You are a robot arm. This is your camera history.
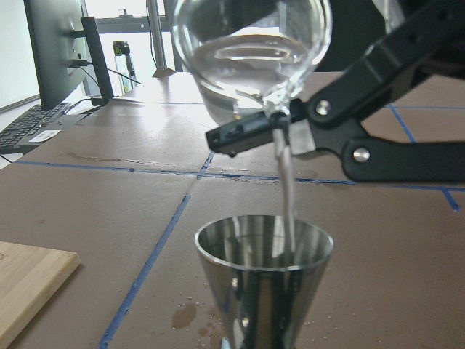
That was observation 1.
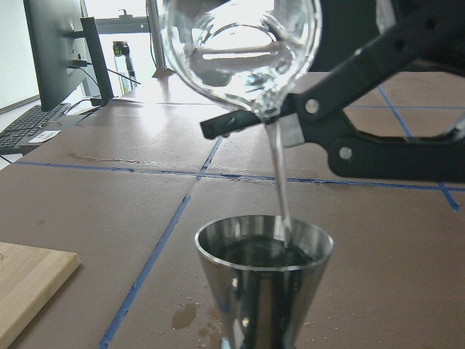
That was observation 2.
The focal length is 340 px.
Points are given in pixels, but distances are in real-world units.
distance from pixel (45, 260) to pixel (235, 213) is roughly 10.0 inches
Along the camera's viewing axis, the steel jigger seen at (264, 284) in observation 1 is 6.8 inches out.
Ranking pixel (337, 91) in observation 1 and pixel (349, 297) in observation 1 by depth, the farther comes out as pixel (349, 297) in observation 1.
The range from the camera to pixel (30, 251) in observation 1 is 16.5 inches.
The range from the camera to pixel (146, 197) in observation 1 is 21.7 inches.
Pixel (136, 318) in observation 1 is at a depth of 13.7 inches.
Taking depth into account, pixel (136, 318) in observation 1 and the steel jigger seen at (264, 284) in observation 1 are 9.1 inches apart.
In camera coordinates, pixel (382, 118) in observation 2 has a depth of 31.8 inches.
